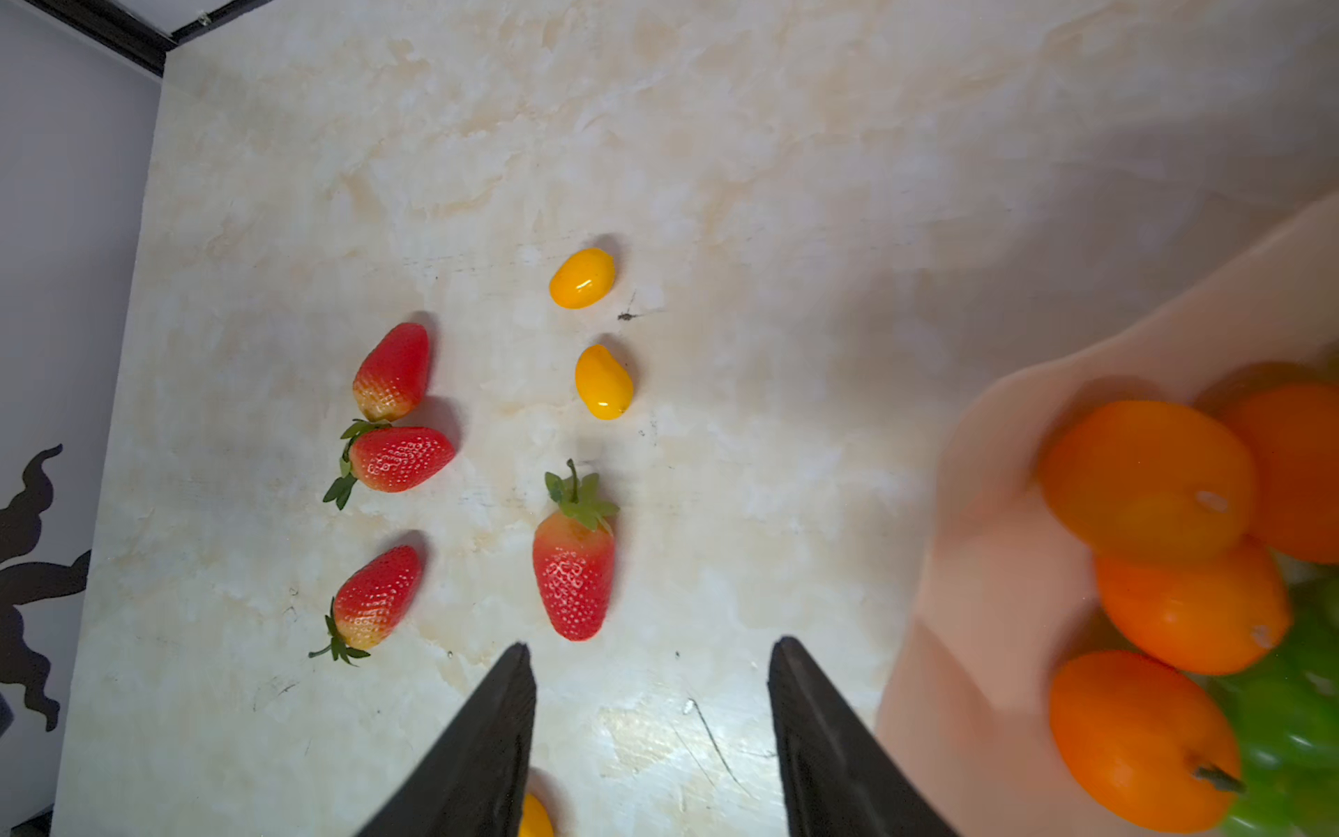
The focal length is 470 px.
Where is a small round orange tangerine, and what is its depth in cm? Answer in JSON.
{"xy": [1146, 475], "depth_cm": 12.3}
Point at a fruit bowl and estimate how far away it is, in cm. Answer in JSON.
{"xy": [1006, 597], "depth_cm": 15.9}
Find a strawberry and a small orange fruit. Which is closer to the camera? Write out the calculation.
Strawberry: pixel (574, 536), depth ≈ 21.9 cm
Small orange fruit: pixel (1141, 730), depth ≈ 13.6 cm
Depths: 13.6 < 21.9
Closer: small orange fruit
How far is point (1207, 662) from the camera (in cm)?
13.3
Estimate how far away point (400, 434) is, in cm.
26.7
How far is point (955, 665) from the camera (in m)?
0.154
